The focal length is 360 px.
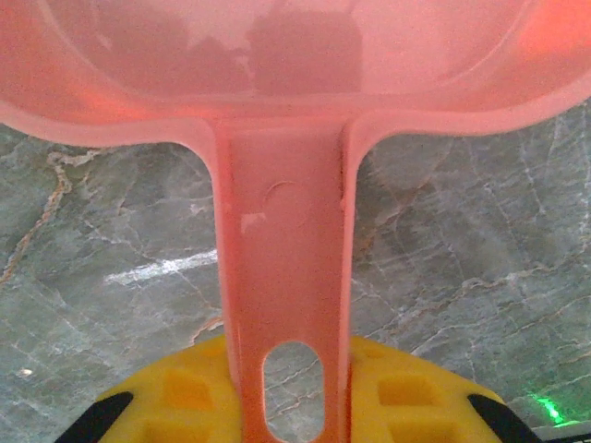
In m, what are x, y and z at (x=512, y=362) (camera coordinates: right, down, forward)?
(0.076, 0.052, 0.128)

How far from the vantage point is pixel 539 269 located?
114 millimetres

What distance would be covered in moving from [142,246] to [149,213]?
0.011 meters

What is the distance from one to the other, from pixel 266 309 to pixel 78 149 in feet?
0.231

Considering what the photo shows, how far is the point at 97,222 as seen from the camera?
107mm

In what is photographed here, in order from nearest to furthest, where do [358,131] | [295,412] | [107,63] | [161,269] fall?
[358,131] < [107,63] < [161,269] < [295,412]

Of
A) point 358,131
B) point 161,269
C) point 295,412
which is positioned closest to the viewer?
point 358,131

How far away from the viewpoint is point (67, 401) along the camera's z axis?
0.437ft

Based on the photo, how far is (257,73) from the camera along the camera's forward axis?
97 mm

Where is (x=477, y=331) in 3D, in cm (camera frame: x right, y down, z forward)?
(6.1, 3.9, 12.3)

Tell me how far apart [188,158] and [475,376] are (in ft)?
0.407

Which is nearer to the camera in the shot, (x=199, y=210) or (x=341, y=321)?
(x=341, y=321)

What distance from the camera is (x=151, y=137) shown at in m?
0.066

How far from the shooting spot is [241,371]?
0.246 feet

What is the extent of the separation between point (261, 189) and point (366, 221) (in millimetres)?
45

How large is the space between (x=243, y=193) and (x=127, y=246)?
0.190 ft

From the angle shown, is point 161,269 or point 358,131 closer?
point 358,131

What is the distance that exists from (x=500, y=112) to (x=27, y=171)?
119 mm

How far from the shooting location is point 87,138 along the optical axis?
6.8 centimetres

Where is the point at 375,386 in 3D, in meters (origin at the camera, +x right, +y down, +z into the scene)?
(0.014, 0.031, 0.066)

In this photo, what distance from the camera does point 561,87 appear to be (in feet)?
0.207

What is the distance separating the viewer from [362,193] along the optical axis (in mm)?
105

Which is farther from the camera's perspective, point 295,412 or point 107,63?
point 295,412
